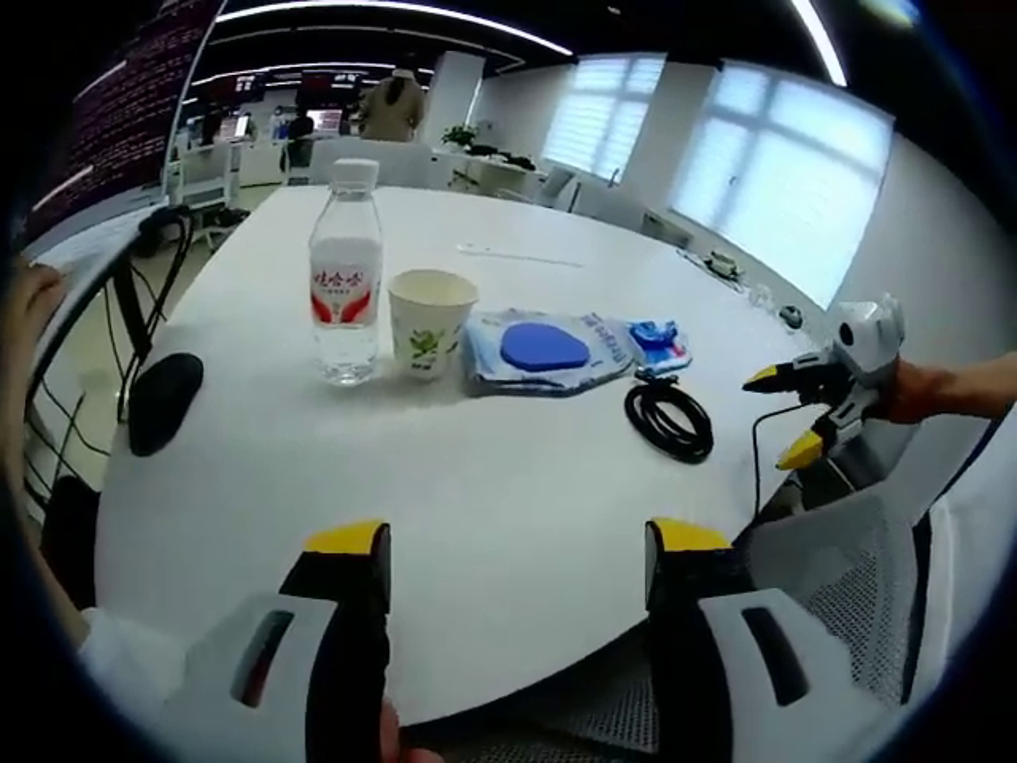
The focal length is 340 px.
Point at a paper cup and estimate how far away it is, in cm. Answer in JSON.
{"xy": [433, 310], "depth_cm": 23.3}
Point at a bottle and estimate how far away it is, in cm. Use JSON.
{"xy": [347, 231], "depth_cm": 17.7}
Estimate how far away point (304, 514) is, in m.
0.163
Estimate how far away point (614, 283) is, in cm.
65.4
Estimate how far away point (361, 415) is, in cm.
23.5
